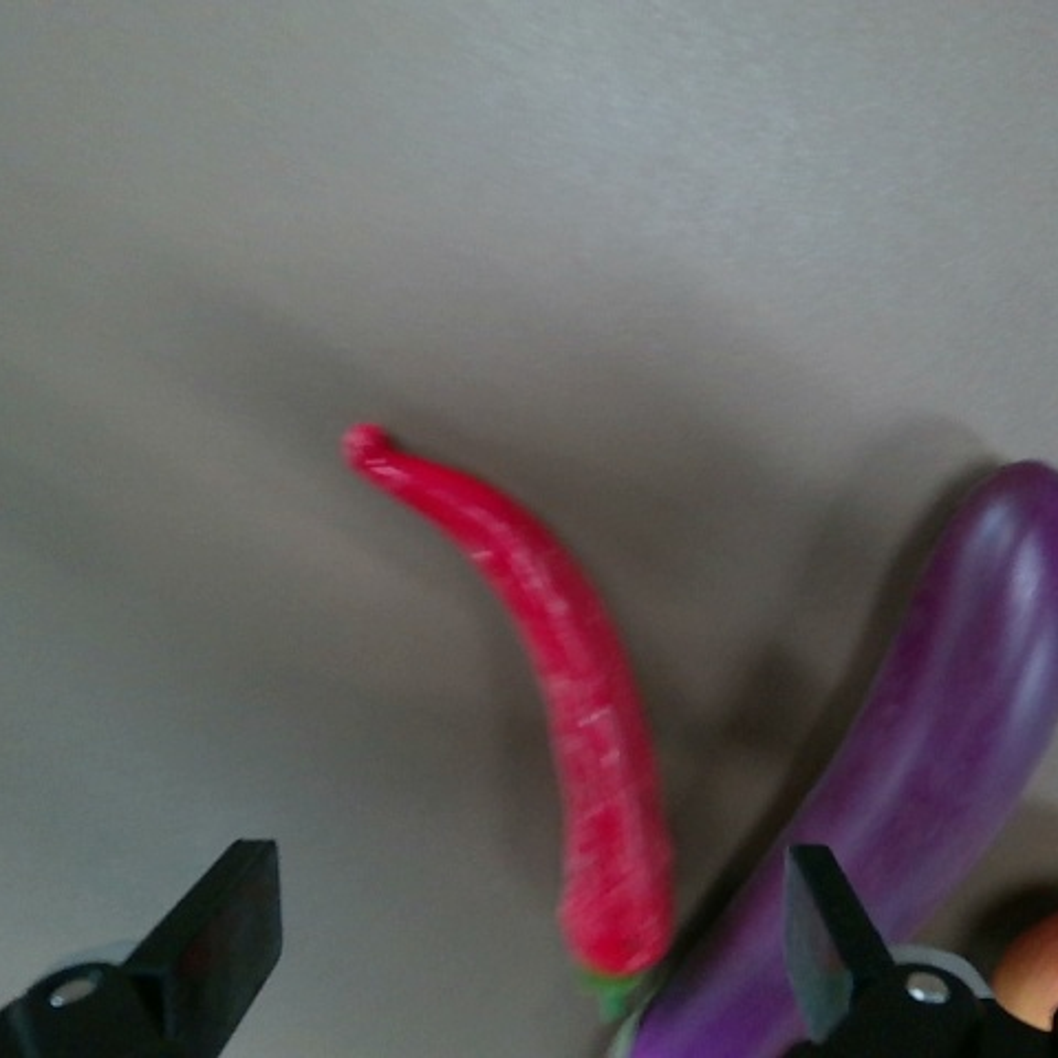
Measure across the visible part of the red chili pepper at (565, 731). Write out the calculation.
Real span ≈ 14.4 cm
Edges: (444, 466), (666, 949)
Span in pixels = √((666 - 444)² + (949 - 466)²) = 532 px
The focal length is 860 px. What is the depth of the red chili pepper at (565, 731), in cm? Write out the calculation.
Distance = focal length · real span / span in pixels = 860 · 14.4 / 532 = 23.3 cm
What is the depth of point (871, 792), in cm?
20.1
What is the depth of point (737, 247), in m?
0.192
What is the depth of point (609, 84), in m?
0.183
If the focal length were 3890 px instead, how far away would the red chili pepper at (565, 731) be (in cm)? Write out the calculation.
Distance = focal length · real span / span in pixels = 3890 · 14.4 / 532 = 105.3 cm
